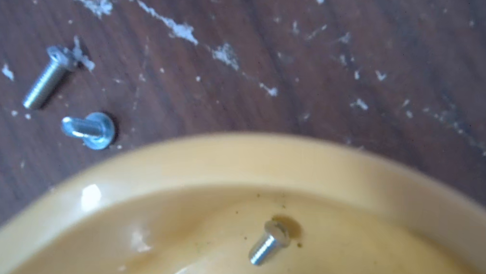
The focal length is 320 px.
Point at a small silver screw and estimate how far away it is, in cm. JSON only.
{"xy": [63, 61], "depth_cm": 10.5}
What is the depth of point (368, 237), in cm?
9.8
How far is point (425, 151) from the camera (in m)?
0.095
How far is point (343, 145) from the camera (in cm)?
9.8
